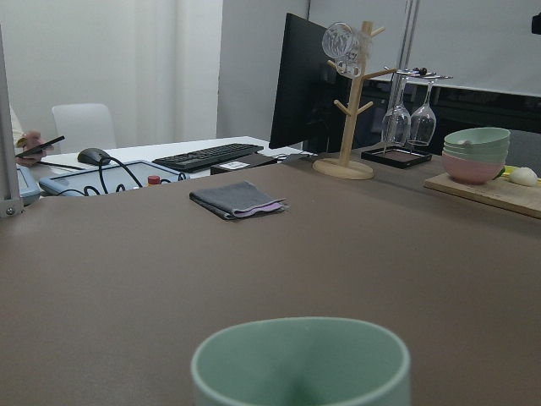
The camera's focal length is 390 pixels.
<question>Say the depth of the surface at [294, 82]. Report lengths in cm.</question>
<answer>Around 97.4 centimetres</answer>
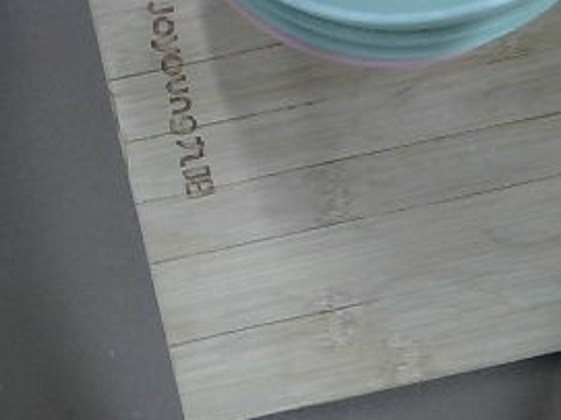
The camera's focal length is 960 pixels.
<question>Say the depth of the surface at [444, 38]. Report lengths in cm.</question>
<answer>Around 24.8 centimetres</answer>
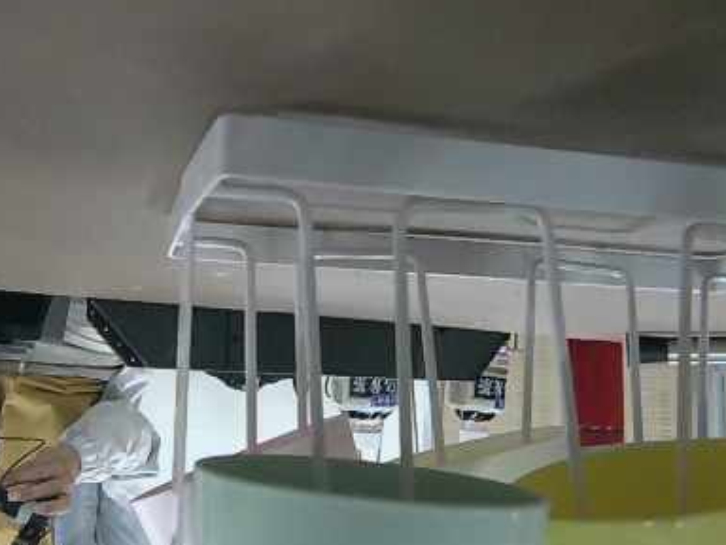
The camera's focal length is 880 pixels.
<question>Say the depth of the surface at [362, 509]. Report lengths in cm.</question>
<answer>Around 15.9 centimetres</answer>
